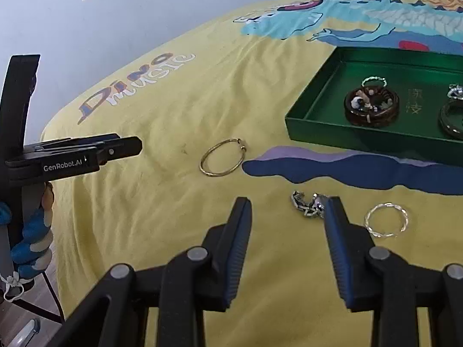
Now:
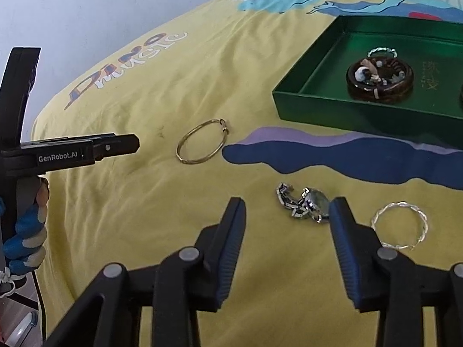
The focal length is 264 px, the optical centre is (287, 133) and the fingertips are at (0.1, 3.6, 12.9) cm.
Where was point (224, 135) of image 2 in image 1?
[243, 152]
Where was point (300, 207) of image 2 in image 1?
[311, 208]
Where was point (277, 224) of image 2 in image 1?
[292, 222]
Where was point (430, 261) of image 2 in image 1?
[410, 249]
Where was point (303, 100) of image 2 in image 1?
[310, 124]
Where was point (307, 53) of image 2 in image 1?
[311, 84]
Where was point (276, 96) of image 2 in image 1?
[288, 122]
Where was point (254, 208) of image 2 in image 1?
[272, 210]
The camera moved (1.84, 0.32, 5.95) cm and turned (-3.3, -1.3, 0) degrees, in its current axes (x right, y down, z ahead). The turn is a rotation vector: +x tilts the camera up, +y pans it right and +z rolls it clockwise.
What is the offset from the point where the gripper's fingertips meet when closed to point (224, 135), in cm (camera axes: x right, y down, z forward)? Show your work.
In image 1: (243, 152)
Lens distortion: small
Without the rotation = (243, 152) rotated by (3.3, 1.3, 0) degrees = (249, 137)
Shift in x = 249 - 224 = 25 px
Pixels from centre = 249 - 287 = -38 px
Depth = (focal length · move right - pixels from centre · move ahead) / shift = (264 · 1.84 - (-38) · 5.95) / 25 = (485.76 - (-226.1)) / 25 = 711.86 / 25 = 28.5 cm
Right of the camera ≈ -6.9 cm
Down from the camera ≈ 0.1 cm
From the fingertips = (right, down, depth) - fingertips = (-6.9, 0.1, 28.5) - (0.1, 3.6, 12.9) = (-7.0, -3.5, 15.6) cm
If I closed now, would that point be between the fingertips? no
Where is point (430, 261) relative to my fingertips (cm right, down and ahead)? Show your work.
In image 1: (410, 249)
Lens distortion: too large to triangulate
Depth by eye ≈ 13.5 cm
Right of the camera ≈ 9.0 cm
Down from the camera ≈ 8.1 cm
From the fingertips = (right, down, depth) - fingertips = (9.0, 8.1, 13.5) - (0.1, 3.6, 12.9) = (8.9, 4.5, 0.6) cm
If I closed now, would that point be between the fingertips? no
